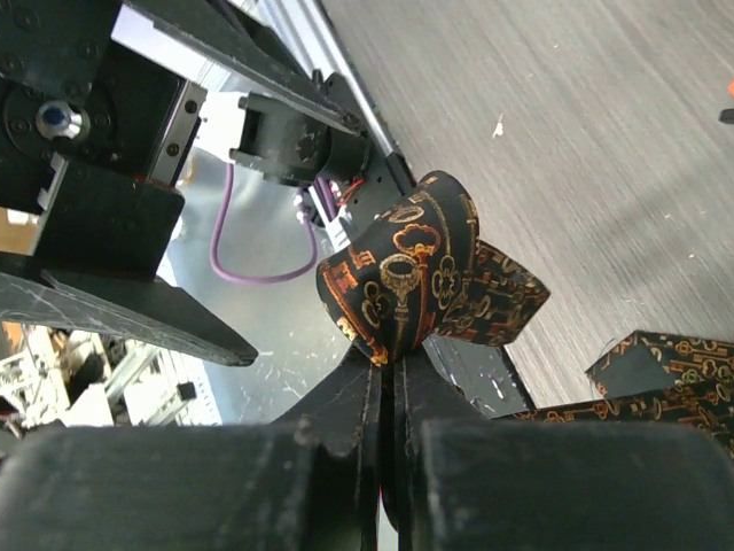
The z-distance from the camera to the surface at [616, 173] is 387 millimeters.
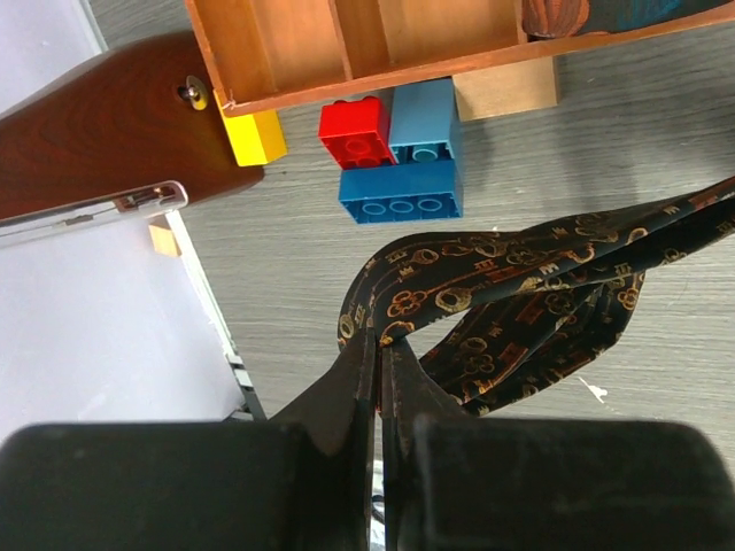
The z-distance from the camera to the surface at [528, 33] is 181 millimeters.
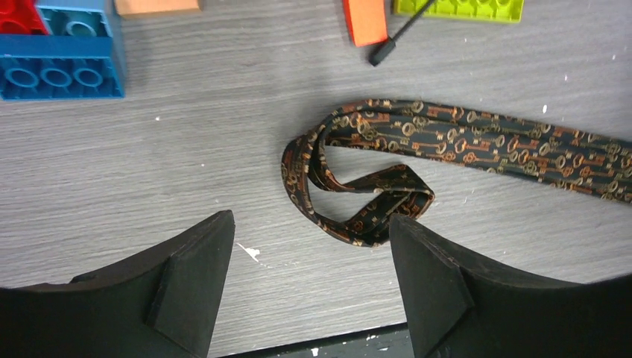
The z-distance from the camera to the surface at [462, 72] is 256 millimeters.
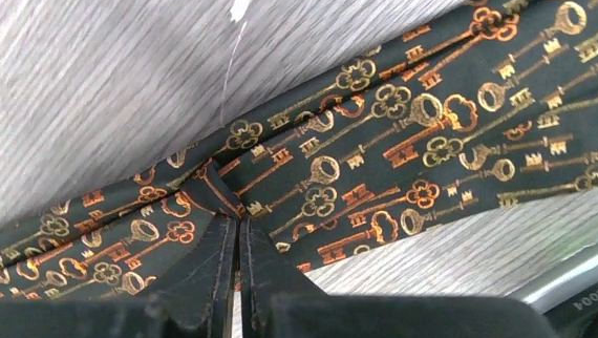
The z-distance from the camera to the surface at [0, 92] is 152 millimeters.
